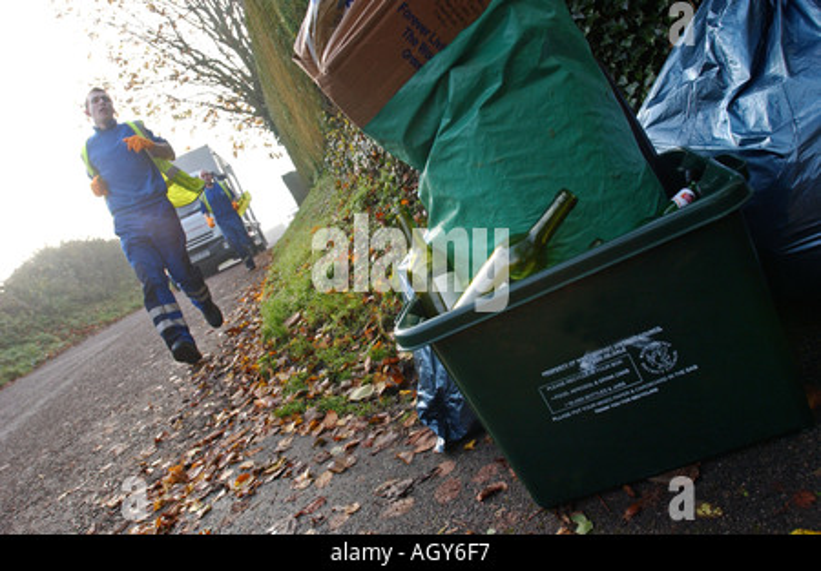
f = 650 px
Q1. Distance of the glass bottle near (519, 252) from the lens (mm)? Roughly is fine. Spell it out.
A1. one thousand one hundred sixty-three millimetres

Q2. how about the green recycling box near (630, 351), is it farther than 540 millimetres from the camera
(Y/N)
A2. Y

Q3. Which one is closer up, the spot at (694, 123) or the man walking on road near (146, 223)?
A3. the spot at (694, 123)

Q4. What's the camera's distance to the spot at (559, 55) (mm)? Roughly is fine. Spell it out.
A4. one thousand one hundred eighty-two millimetres

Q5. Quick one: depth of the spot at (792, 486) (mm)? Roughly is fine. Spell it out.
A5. one thousand ninety-eight millimetres

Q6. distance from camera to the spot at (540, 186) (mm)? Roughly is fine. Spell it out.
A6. one thousand one hundred seventy-nine millimetres

